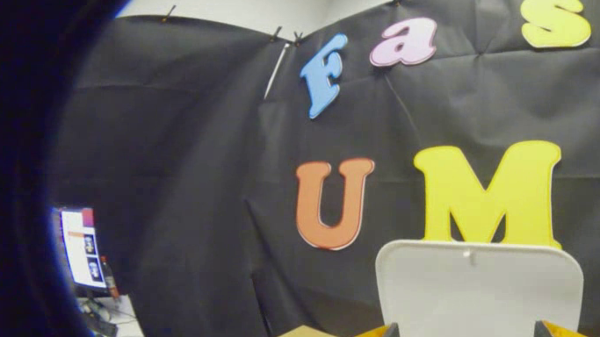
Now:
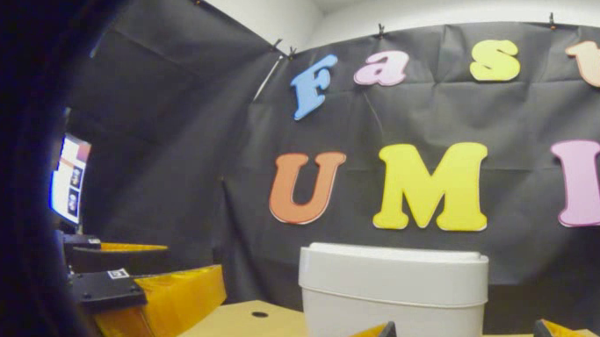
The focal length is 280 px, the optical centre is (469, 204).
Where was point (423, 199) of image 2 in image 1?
[477, 222]
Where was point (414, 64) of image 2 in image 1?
[444, 32]
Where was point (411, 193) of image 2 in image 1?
[461, 213]
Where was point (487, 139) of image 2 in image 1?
[558, 133]
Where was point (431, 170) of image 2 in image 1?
[485, 182]
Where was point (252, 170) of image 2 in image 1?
[273, 185]
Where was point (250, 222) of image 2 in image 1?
[281, 246]
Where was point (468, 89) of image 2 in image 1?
[524, 61]
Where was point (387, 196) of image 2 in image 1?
[431, 217]
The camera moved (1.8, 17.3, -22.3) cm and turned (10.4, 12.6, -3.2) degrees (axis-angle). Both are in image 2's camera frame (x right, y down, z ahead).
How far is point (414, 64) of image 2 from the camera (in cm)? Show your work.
Same point in image 1: (444, 32)
Lens distortion: too large to triangulate
Estimated depth ~ 96.5 cm
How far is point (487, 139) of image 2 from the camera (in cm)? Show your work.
Same point in image 1: (558, 133)
Lens distortion: too large to triangulate
Estimated depth ~ 85.7 cm
